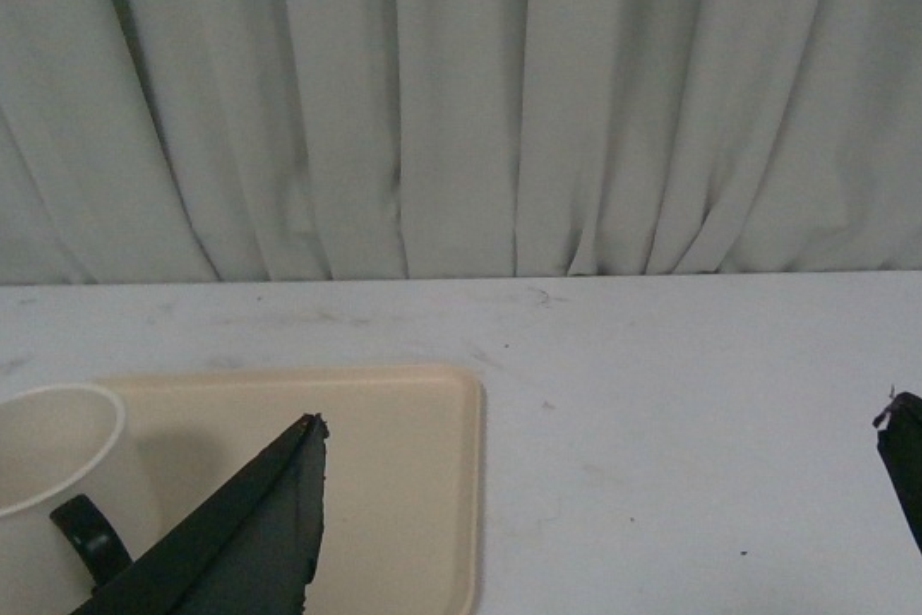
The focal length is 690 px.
sideways offset the mug at (41, 497) vs gripper
Answer in centimetres.

Left 22.8 centimeters.

What move in the plane perpendicular to the gripper's axis makes the tool tip face the plate at (393, 497) head-on? Answer in centimetres.

Left 8.8 centimeters, then down 26.5 centimeters.

Please report the up or down distance, in the wrist camera image, between the gripper's pointing line and the mug at (41, 497). Answer in centimetres.

Down 17.7 centimeters.

